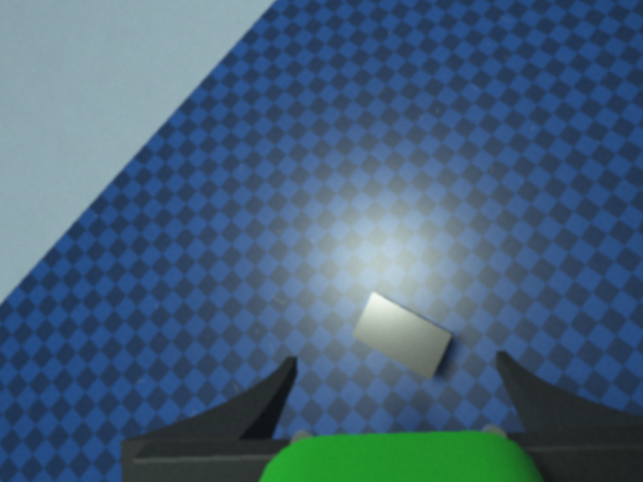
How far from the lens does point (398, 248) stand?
0.262 meters

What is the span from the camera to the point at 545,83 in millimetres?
251

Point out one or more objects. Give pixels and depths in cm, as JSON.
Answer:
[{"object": "block", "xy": [402, 335], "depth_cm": 23.3}]

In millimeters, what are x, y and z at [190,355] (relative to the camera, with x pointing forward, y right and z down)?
(287, -66, 59)

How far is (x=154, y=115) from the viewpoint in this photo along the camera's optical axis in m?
1.490

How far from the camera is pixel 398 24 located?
0.283 meters

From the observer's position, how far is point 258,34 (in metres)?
0.310

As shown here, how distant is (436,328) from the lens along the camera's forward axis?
229 millimetres

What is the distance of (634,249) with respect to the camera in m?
0.226

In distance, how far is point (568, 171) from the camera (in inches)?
9.47
